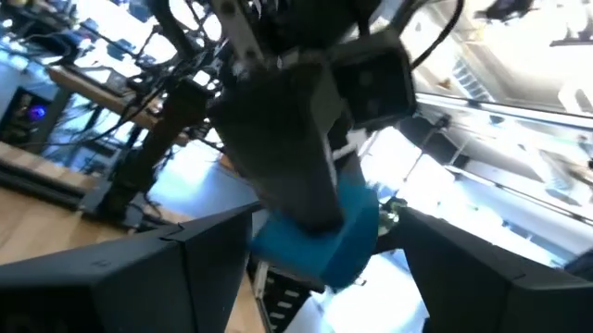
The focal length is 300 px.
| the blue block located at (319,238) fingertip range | 1 cm |
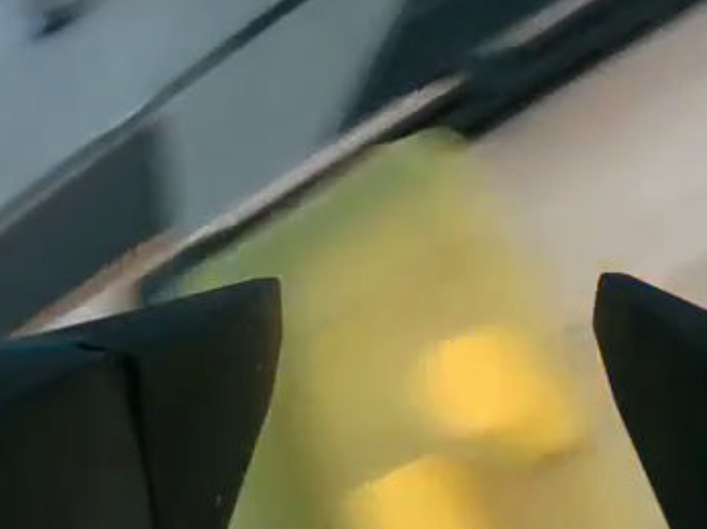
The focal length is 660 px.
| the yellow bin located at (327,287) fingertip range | 20 cm |
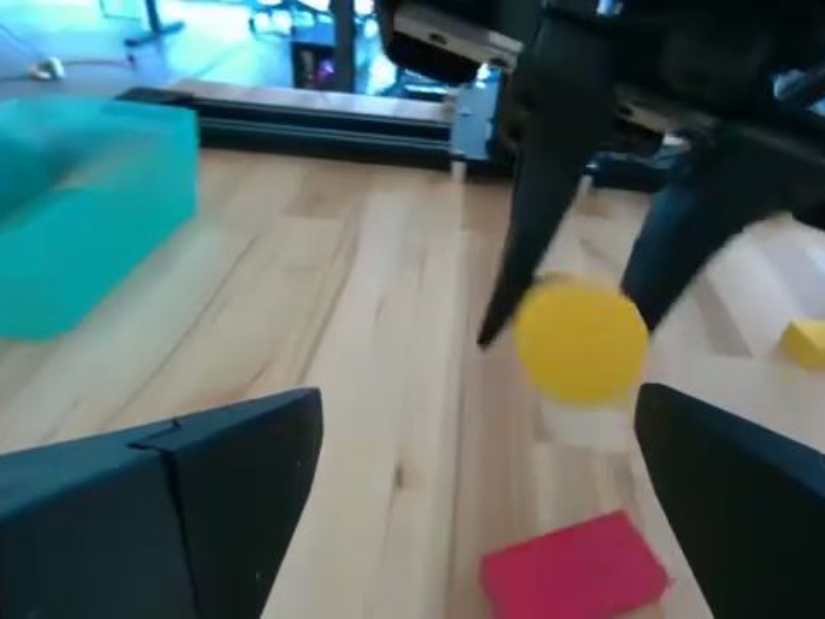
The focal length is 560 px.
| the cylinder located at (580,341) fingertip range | 4 cm |
